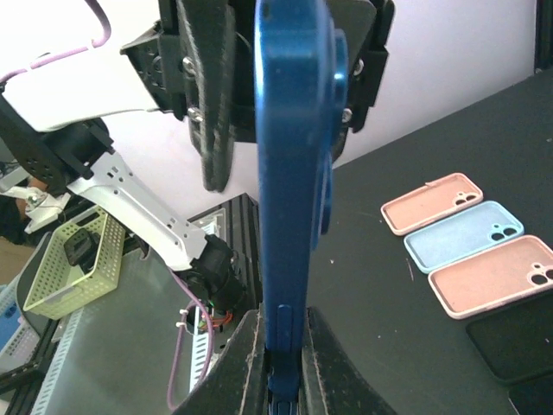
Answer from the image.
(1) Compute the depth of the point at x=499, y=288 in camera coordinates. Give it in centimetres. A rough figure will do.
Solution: 43 centimetres
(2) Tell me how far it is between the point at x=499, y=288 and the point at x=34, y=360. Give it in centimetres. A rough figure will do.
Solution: 92 centimetres
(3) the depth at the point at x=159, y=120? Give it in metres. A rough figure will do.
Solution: 0.72 metres
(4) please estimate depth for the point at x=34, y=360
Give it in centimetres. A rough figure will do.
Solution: 75 centimetres
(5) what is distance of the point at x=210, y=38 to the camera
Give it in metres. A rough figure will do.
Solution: 0.11 metres
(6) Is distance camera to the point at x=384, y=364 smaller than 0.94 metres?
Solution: Yes
